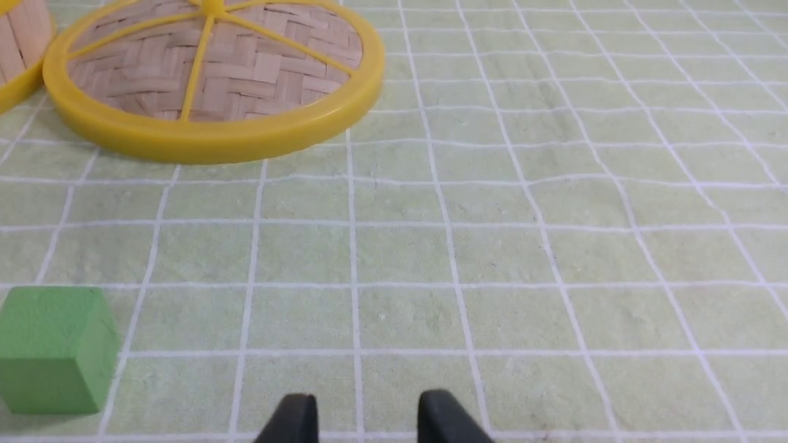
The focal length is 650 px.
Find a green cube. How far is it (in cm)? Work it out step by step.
Location: (48, 350)
Edge pixels: (50, 286), (50, 414)
Size in the image = 414 − 286 = 128 px
Physical size ≈ 4.8 cm
Distance = focal length × physical size ÷ size in the image = 650 × 4.8 ÷ 128 = 24.4 cm
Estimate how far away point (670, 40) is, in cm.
48.7
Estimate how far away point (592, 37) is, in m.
0.49
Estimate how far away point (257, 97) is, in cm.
38.0
